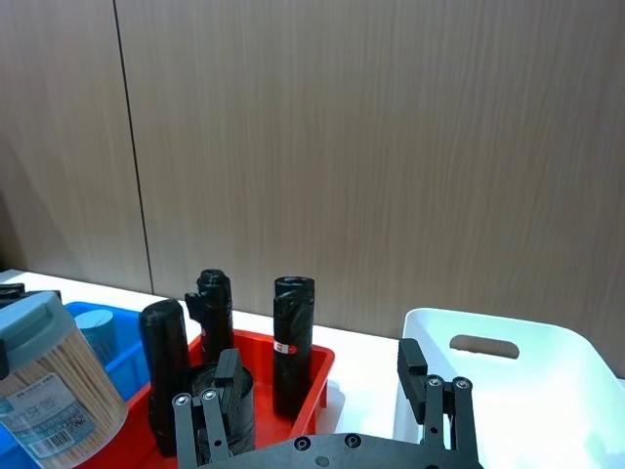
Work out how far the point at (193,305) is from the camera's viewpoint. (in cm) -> ~44 cm
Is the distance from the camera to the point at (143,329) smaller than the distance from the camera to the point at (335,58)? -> yes
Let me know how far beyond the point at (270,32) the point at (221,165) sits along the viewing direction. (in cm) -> ~8 cm
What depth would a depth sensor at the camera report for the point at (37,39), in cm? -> ~64 cm
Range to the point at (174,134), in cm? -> ~63 cm
